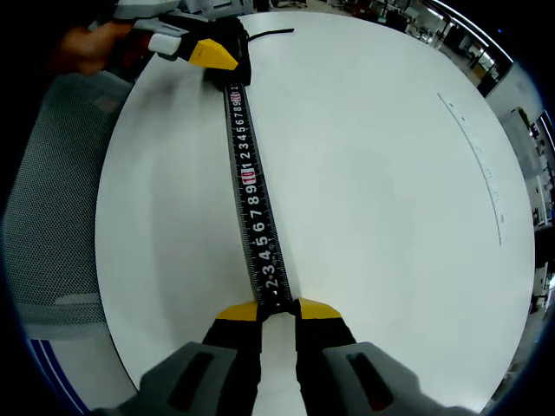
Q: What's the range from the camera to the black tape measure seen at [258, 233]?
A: 11.6 centimetres
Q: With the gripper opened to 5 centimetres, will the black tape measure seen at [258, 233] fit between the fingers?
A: Yes
